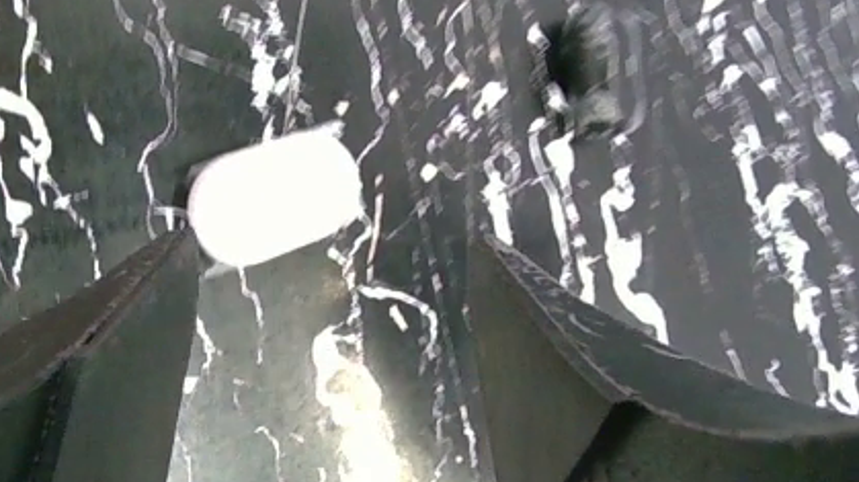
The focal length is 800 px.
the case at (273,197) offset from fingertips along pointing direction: 9.0 centimeters
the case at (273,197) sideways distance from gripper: 2.3 centimeters left
